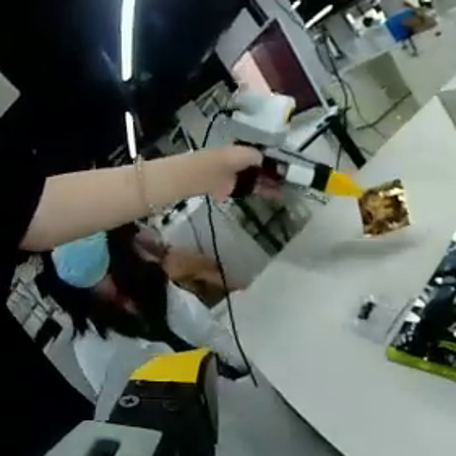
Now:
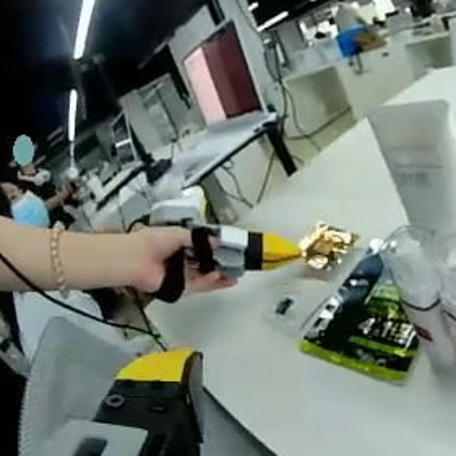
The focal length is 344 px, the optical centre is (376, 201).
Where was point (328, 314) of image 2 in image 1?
[414, 316]
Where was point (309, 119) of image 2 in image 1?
[371, 108]
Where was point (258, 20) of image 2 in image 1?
[304, 17]
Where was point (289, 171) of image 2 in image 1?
[358, 163]
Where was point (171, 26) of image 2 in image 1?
[213, 34]
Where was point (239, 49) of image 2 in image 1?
[288, 47]
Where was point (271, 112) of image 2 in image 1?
[332, 106]
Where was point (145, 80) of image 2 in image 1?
[199, 90]
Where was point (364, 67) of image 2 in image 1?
[418, 49]
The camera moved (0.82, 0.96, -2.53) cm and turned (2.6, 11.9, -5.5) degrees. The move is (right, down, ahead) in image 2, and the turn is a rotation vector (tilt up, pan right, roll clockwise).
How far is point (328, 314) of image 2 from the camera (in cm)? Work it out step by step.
Match in image 1: (414, 316)
Lens distortion: too large to triangulate
Depth by eye ~ 33.3 cm
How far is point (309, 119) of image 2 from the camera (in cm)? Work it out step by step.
Match in image 1: (371, 108)
Lens distortion: small
Without the rotation = (371, 108) rotated by (-2.6, -11.9, 5.5) degrees = (307, 119)
Parallax in x = 307 - 309 = -2 px, too small to triangulate
Depth by eye ~ 377.5 cm
